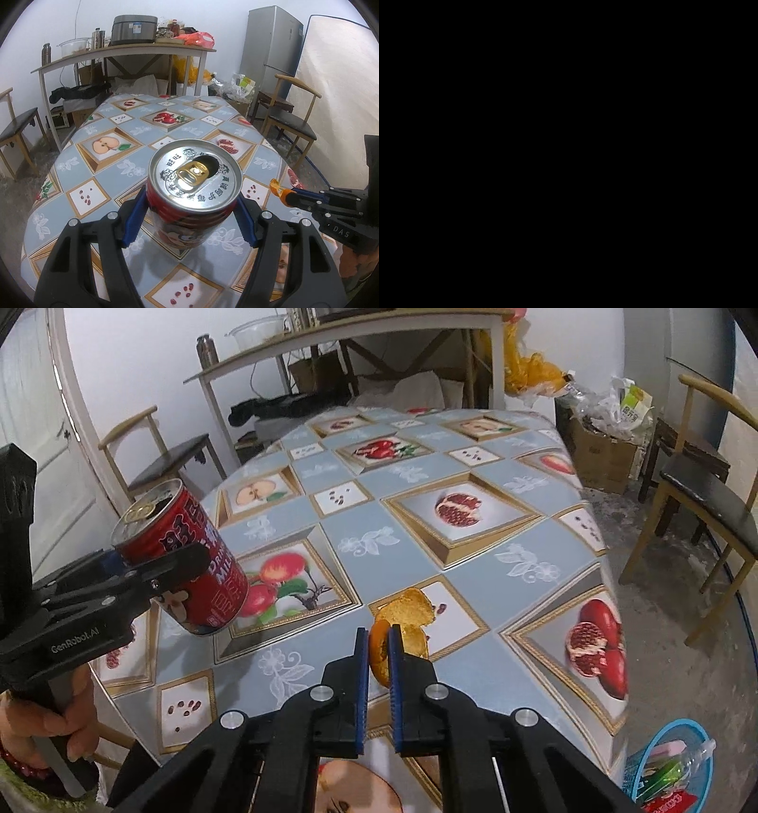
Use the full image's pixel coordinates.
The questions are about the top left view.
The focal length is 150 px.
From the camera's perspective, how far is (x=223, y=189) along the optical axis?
0.268ft

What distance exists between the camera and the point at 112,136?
1.089ft

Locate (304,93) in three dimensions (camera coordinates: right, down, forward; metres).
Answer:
(1.326, -0.669, 1.196)

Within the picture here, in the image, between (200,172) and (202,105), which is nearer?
(200,172)

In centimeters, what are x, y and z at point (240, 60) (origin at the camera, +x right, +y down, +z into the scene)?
(76.6, -137.4, 180.9)

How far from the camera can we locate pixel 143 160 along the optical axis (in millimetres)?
279

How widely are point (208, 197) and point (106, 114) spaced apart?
478 mm

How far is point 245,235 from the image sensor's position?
0.071 meters

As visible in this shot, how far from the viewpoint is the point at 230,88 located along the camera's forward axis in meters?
1.424

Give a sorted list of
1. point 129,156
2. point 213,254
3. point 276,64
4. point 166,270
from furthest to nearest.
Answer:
point 276,64 > point 129,156 > point 213,254 > point 166,270

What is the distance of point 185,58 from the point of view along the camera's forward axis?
1.514 meters

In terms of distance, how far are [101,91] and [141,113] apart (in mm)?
758

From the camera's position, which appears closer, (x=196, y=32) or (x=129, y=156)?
(x=129, y=156)

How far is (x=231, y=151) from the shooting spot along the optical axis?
346mm

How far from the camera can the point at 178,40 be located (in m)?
0.605

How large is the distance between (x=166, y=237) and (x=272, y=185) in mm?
164

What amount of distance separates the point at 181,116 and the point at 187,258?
408 mm
